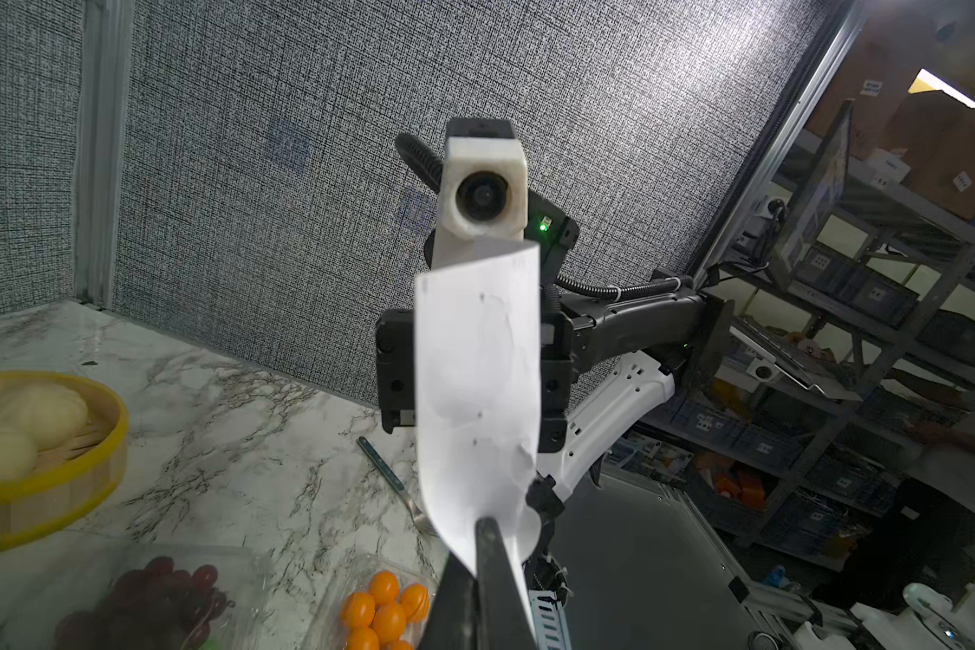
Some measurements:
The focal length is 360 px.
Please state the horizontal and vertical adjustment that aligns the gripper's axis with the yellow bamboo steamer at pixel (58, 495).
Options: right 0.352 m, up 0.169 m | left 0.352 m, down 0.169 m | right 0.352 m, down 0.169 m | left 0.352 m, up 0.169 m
left 0.352 m, down 0.169 m

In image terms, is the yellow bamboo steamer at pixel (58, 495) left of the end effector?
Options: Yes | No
Yes

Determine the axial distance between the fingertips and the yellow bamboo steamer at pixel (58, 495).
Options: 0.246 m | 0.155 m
0.155 m

